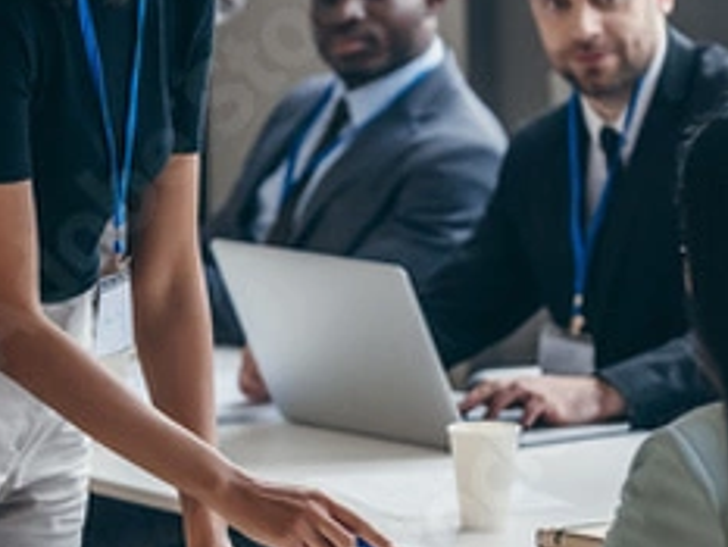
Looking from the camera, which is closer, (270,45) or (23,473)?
(23,473)

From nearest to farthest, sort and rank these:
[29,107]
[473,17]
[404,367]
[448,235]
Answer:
[29,107]
[404,367]
[448,235]
[473,17]

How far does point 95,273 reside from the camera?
3.00 m

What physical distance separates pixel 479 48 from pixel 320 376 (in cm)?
178

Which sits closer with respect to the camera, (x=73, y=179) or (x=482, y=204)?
(x=73, y=179)

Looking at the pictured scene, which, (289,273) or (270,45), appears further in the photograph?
(270,45)

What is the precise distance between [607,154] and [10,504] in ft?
4.08

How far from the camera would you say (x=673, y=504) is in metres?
2.30

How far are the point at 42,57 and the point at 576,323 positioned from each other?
1377 mm

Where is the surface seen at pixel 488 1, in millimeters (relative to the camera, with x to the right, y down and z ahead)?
(221, -481, 5500)

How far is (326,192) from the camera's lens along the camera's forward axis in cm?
449

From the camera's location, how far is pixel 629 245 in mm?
4024

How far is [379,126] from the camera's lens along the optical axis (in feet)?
14.7

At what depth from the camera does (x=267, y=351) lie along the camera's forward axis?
153 inches

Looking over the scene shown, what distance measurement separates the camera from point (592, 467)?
360 cm

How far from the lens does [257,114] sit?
5818 mm

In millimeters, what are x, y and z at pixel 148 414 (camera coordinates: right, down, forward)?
(-192, 125, 2775)

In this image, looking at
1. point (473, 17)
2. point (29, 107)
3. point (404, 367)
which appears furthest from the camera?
point (473, 17)

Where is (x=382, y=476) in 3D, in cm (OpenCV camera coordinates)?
(2, 23, 360)

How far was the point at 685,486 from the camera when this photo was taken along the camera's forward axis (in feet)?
7.53

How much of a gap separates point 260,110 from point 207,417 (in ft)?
8.94

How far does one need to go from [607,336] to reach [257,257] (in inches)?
21.8

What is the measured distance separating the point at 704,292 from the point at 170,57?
89 cm
